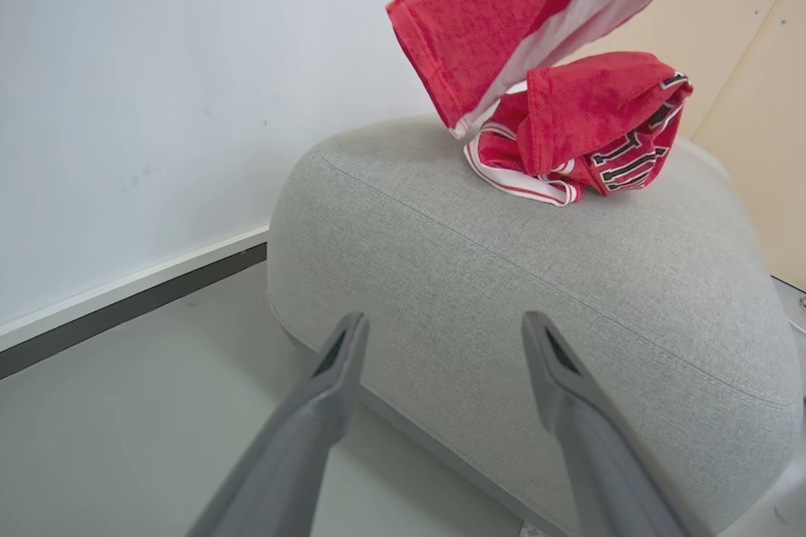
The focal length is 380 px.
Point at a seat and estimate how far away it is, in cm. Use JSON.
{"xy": [529, 292], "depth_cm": 31.7}
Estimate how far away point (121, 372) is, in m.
0.483
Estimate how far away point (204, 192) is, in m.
0.549
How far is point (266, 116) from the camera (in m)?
0.570
